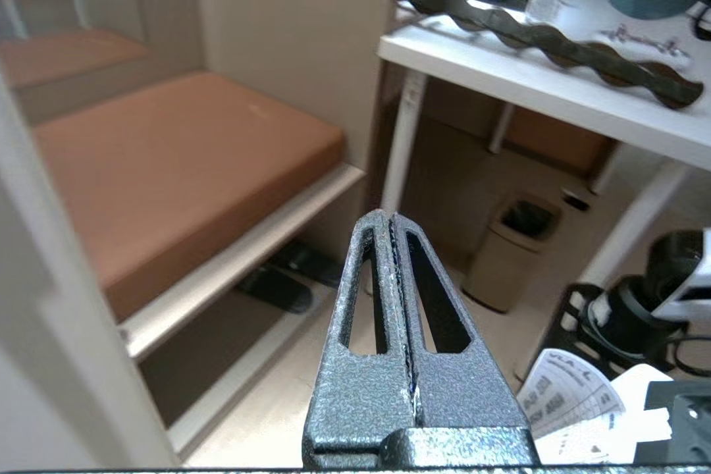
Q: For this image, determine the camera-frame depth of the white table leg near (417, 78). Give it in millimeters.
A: 807 mm
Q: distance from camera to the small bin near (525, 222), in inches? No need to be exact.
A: 47 in
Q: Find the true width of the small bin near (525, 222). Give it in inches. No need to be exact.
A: 6 in
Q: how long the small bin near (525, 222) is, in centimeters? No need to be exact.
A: 34 cm
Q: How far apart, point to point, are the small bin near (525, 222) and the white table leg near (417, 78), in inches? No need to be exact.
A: 23 in
